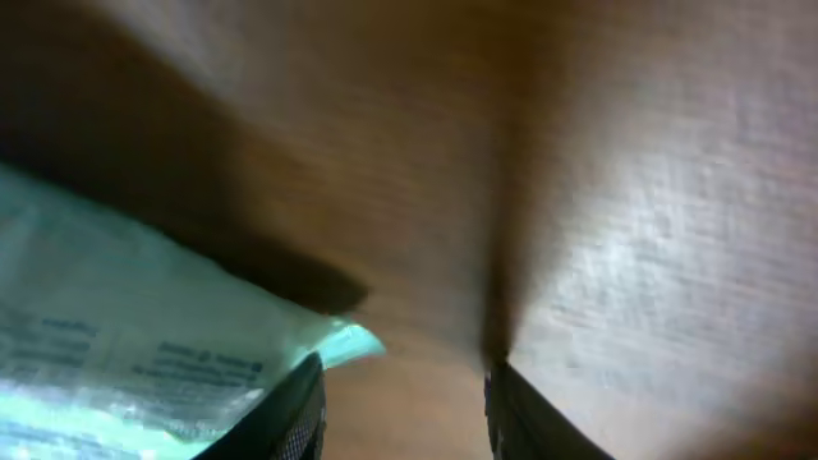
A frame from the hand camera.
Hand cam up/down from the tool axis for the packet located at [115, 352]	Up.
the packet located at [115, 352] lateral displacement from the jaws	2 inches to the left.
